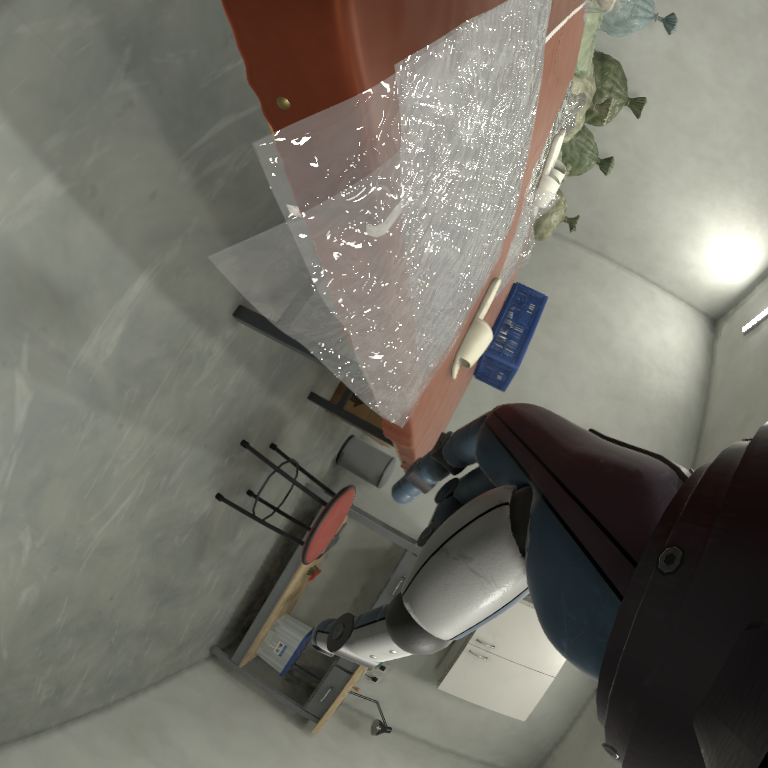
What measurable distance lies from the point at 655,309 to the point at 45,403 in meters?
4.28

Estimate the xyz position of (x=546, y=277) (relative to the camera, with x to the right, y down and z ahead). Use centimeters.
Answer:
(153.5, -100.6, 328.8)

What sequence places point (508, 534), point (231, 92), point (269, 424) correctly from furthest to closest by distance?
point (269, 424) > point (231, 92) > point (508, 534)

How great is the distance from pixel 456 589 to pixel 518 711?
9.716 feet

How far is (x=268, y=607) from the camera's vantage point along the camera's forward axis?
203.1cm

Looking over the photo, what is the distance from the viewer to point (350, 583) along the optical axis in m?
2.58

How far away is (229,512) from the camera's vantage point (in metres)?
1.51

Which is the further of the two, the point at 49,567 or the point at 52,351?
the point at 49,567

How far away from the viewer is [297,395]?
164.5cm

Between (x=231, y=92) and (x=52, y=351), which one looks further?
(x=231, y=92)

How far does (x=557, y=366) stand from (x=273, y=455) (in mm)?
2407

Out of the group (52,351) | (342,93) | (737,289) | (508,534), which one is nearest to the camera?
(508,534)

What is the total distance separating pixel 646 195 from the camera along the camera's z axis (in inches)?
95.01

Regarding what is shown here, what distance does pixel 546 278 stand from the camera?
3.28m

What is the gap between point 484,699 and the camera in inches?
74.51

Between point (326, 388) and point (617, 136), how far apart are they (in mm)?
2867

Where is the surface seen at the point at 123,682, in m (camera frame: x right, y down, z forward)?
(-1.219, 1.397, 1.093)

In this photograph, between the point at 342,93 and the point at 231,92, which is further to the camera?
the point at 231,92

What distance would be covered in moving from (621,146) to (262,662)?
4.90 metres

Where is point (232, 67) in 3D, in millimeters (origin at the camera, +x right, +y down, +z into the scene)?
(-322, -674, 569)

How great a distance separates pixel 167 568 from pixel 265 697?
153.2 centimetres

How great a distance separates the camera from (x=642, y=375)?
9.419ft

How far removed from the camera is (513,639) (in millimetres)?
2031
